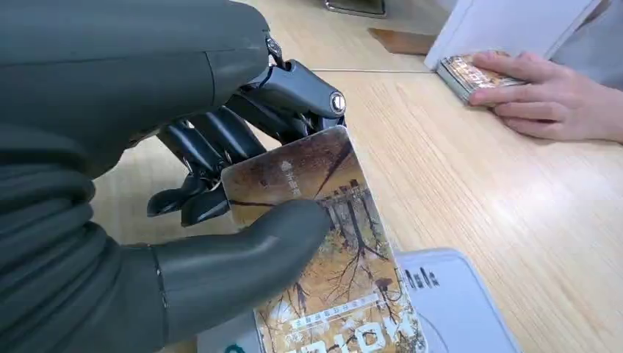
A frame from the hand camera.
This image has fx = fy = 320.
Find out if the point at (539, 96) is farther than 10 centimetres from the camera Yes
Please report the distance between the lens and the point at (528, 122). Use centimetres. Approx. 25.7 centimetres
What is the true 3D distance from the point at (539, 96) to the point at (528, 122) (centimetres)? Approx. 2.2 centimetres
